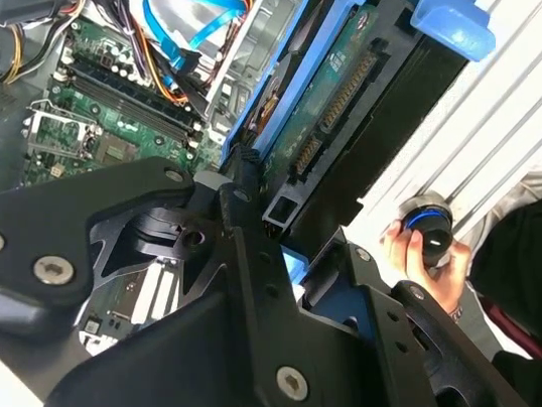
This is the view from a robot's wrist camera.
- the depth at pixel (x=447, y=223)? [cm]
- Roughly 49.2 cm.
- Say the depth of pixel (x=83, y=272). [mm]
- Roughly 67 mm.
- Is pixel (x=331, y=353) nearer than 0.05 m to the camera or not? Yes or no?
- No.
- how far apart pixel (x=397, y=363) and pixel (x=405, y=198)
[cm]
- Roughly 46.3 cm.
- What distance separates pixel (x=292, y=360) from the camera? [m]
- Roughly 0.068 m.
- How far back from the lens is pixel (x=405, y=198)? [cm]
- Roughly 51.8 cm.
